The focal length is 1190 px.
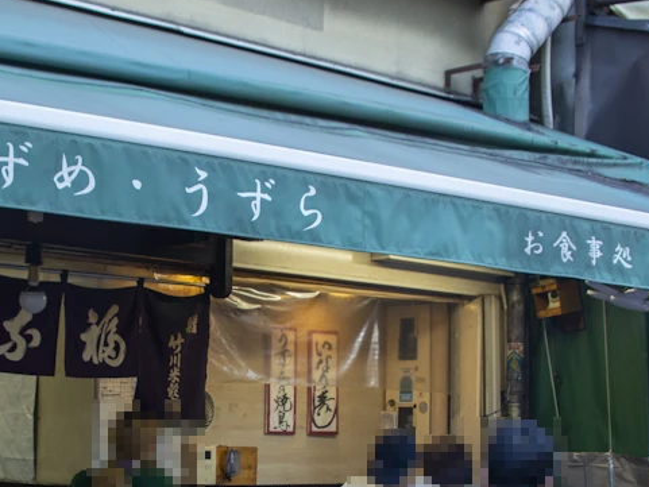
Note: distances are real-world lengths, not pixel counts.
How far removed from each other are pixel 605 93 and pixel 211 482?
13.0 ft

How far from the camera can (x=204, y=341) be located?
6872 mm

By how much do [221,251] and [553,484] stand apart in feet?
11.1

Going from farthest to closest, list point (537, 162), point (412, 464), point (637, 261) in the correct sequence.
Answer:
point (537, 162) > point (637, 261) > point (412, 464)

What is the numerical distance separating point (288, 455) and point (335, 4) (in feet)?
10.1

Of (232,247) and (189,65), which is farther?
(232,247)

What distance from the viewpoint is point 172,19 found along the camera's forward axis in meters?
6.93

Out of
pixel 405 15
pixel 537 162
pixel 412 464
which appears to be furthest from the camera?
pixel 405 15

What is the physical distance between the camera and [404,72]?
327 inches

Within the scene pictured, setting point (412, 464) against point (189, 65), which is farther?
point (189, 65)

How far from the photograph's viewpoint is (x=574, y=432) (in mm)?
8828

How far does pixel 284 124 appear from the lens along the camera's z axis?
5.34m

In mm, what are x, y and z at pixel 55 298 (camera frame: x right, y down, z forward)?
(-1429, 291, 6223)

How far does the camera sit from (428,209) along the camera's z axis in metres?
4.79

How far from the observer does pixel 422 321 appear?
903 centimetres

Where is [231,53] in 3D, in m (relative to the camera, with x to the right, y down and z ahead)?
(-0.55, -1.09, 7.01)

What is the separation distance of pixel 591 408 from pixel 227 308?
2813 mm

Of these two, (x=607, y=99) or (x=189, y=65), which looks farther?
(x=607, y=99)

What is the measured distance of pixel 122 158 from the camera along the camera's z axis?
3930 mm

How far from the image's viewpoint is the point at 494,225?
5029 millimetres

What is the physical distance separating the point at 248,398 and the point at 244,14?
2.57m

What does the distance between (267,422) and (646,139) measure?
3281 mm

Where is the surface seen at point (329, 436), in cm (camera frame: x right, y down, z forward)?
(4, 141, 865)
